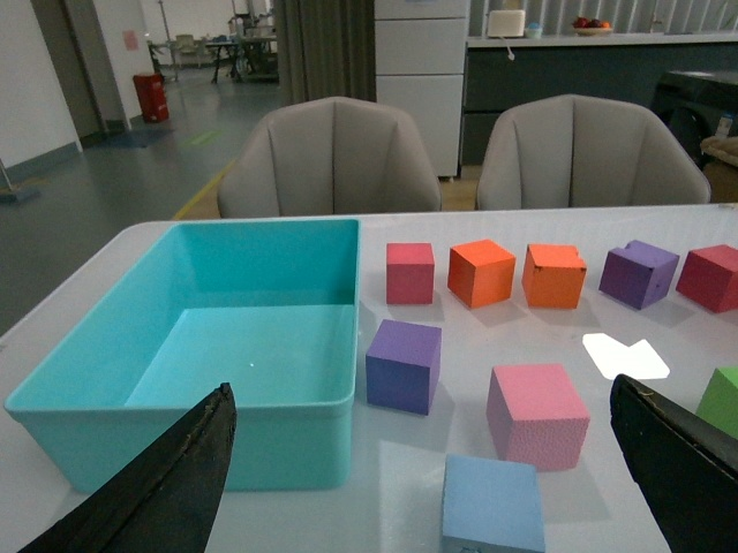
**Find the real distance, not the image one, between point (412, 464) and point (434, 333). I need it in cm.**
11.6 centimeters

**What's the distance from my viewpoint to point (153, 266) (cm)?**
50.8 centimeters

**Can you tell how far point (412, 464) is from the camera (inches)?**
15.0 inches

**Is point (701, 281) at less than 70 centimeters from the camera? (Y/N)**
Y

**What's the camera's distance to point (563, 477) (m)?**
0.364 meters

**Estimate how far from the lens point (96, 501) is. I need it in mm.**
67 millimeters

